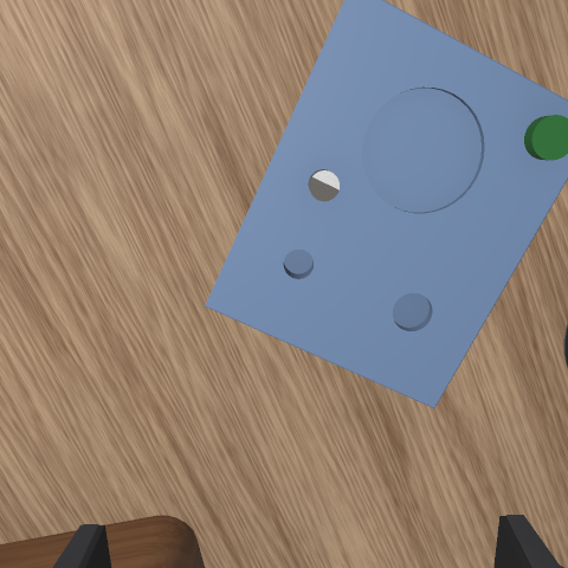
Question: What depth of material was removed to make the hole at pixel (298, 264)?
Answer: 0.8 cm

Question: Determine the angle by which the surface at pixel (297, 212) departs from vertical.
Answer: 90 degrees

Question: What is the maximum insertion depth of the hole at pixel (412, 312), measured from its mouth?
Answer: 0.5 cm

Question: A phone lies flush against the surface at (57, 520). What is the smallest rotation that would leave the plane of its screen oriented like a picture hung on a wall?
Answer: 90 degrees

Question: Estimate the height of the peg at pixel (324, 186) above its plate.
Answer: 1.0 cm

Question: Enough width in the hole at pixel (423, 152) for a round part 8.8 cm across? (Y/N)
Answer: N

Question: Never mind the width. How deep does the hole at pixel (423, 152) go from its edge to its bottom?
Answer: 0.3 cm

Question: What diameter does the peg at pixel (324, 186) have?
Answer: 1.0 cm

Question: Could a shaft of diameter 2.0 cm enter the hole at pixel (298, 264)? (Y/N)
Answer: N

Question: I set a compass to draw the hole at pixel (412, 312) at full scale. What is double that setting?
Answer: 1.5 cm

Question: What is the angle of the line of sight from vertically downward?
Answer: 14 degrees

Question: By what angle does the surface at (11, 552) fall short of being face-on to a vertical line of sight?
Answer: 90 degrees

